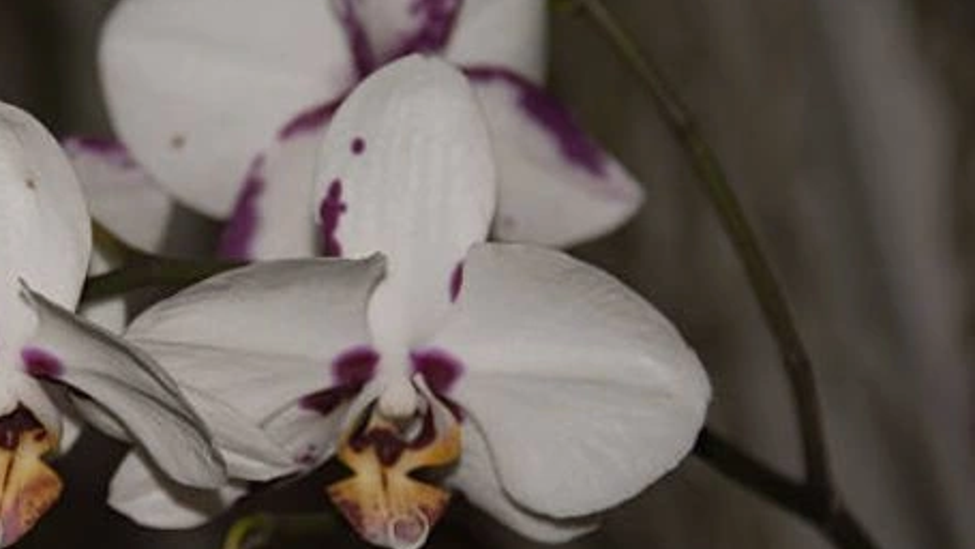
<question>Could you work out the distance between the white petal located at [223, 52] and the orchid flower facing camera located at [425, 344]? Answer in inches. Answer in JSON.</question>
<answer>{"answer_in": 3.8}</answer>
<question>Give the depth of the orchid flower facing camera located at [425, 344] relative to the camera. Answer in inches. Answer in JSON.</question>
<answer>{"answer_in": 22.9}</answer>
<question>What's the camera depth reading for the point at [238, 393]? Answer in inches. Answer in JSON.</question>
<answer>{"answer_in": 22.6}</answer>
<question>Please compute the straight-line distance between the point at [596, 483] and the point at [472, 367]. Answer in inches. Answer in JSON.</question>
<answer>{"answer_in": 1.0}</answer>
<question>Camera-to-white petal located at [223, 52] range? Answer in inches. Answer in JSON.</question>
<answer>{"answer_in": 25.9}</answer>
